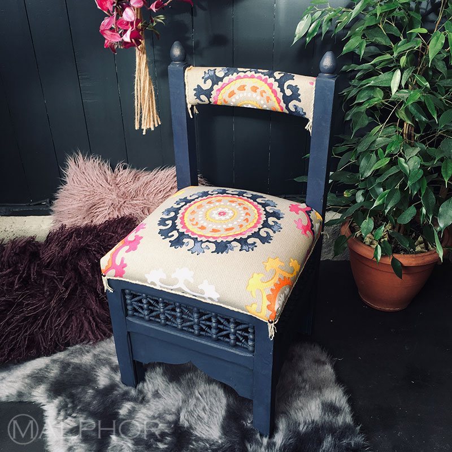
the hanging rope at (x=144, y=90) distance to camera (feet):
6.0
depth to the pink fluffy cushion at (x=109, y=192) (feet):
6.9
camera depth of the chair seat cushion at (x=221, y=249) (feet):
5.1
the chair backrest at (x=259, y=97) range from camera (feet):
5.6
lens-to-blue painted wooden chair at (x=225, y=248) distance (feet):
5.1
